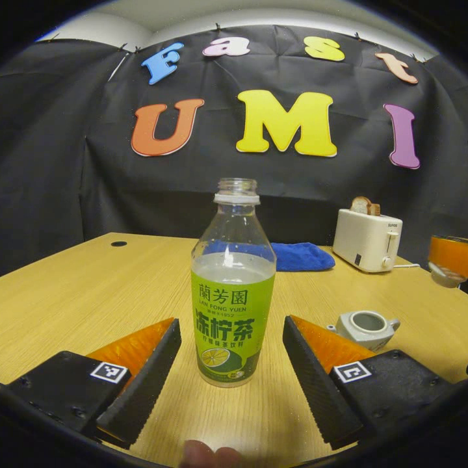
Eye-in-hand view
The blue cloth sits forty-seven centimetres from the camera.
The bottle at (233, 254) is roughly five centimetres across.
